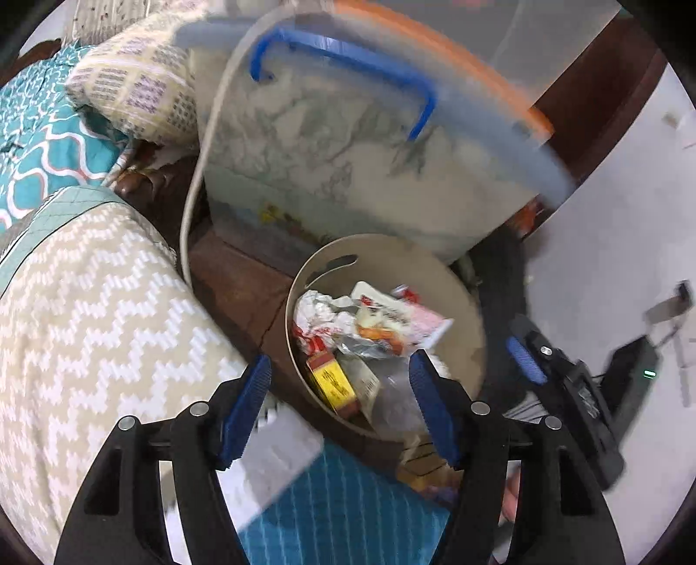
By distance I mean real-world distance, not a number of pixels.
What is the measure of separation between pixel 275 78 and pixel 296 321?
0.233 meters

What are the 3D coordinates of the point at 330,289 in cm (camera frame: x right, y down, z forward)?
(-1.3, -0.4, 31.4)

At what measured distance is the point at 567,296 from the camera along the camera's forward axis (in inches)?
23.73

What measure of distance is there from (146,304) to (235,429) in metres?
0.165

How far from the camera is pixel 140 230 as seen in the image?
20.9 cm

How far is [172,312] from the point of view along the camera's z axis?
17.7cm

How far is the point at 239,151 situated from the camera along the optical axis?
0.895 feet

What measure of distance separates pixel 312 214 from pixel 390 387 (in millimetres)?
224

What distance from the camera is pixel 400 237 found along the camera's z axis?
0.306 m

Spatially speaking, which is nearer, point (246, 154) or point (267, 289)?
point (246, 154)

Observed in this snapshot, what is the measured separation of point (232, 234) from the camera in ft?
1.398

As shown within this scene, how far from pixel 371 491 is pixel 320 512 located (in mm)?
37

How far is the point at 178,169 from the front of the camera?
349 mm

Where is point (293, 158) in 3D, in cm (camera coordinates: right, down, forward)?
(-5.2, -14.5, 26.0)

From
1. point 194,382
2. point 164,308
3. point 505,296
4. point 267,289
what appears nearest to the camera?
point 194,382

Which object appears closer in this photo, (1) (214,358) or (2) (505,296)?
(1) (214,358)

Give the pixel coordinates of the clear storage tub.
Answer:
[348, 165]

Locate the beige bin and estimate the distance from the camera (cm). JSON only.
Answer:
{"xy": [460, 296], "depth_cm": 29.2}

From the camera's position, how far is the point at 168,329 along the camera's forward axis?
16.9 centimetres
